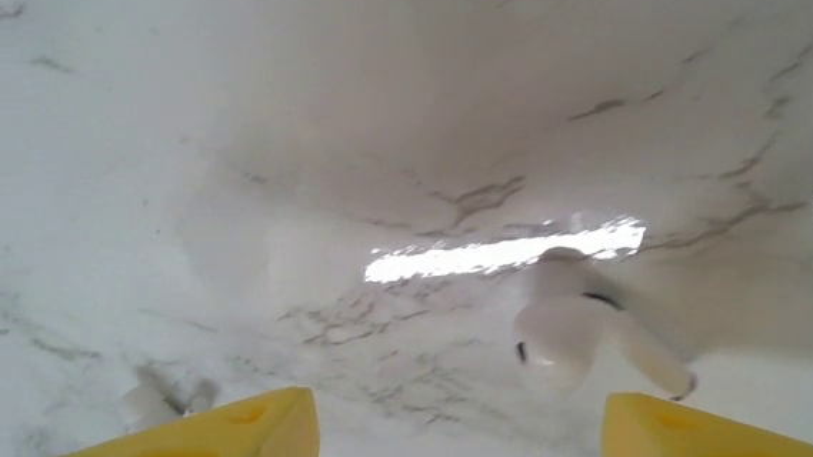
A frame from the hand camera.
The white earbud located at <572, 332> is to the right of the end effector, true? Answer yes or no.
Yes.
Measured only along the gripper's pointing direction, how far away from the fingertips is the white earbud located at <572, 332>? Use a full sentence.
The axial distance from the jaws to the white earbud located at <572, 332> is 1 centimeter.
